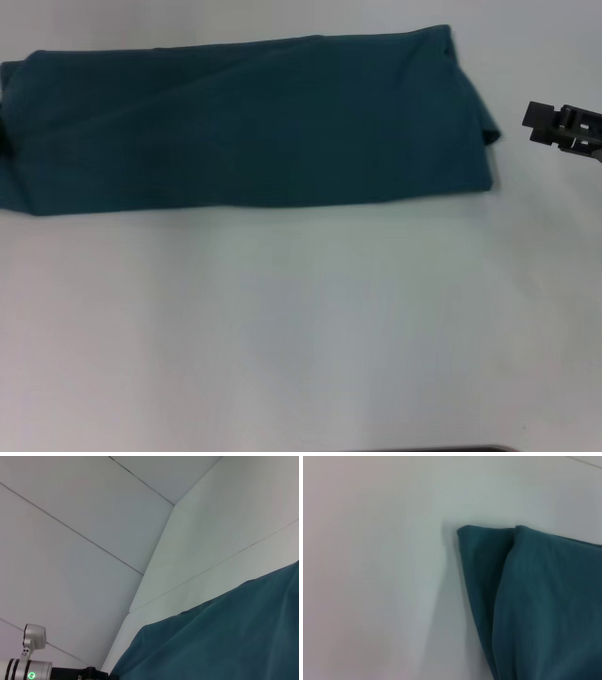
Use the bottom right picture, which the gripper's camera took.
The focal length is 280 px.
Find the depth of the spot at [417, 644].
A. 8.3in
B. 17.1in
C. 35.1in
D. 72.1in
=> A
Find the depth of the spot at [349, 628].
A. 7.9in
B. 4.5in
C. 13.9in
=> A
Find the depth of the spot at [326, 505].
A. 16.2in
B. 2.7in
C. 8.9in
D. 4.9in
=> C
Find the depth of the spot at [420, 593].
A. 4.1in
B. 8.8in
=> B
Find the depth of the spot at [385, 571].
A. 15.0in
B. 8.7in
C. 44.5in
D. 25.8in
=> B
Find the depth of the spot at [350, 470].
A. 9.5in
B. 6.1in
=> A
